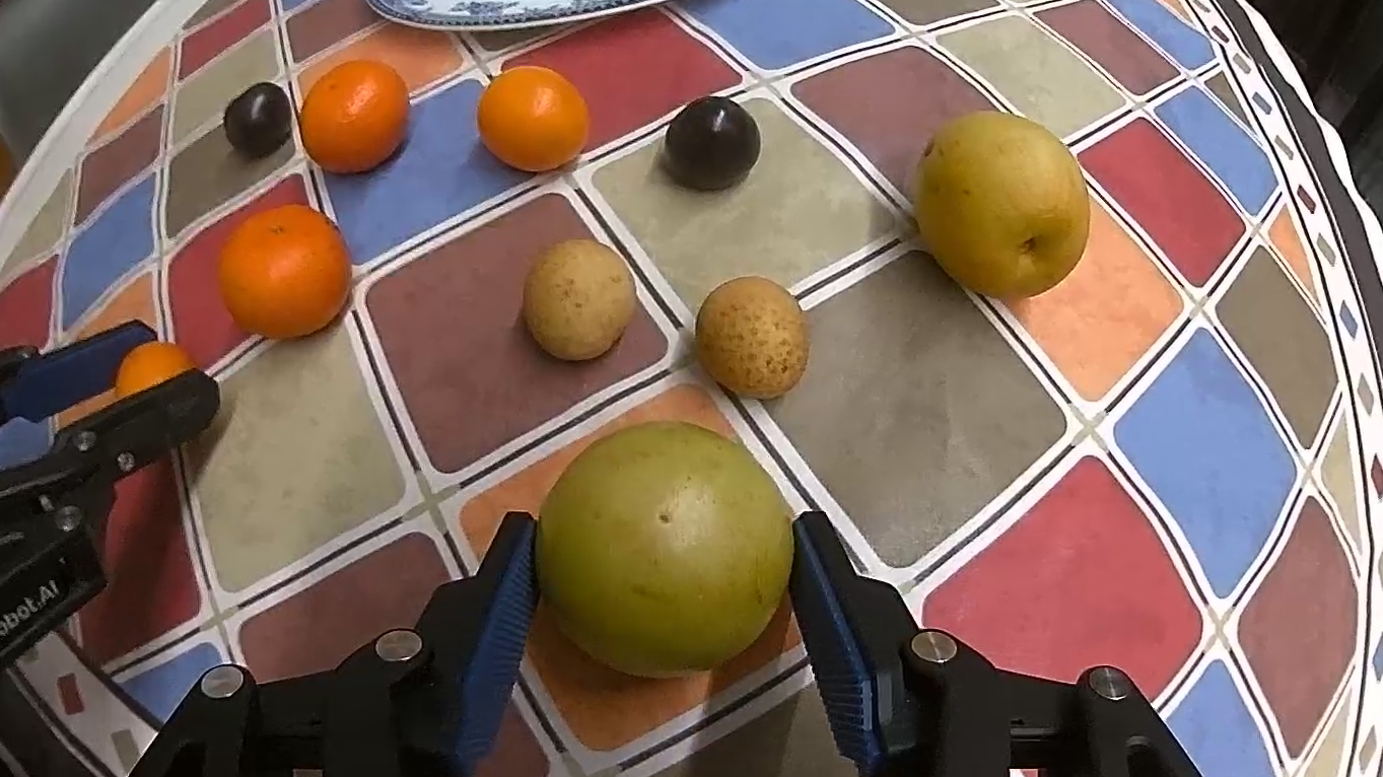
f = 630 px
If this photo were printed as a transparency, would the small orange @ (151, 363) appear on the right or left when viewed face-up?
Left.
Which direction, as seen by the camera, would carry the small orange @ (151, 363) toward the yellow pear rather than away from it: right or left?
Right.
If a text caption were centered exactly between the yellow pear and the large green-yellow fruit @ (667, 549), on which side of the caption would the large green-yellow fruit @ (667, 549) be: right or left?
Left.
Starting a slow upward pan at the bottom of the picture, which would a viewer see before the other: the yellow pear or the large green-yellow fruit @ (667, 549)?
The large green-yellow fruit.
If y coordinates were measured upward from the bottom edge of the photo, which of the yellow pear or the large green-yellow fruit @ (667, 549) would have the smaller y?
The large green-yellow fruit.
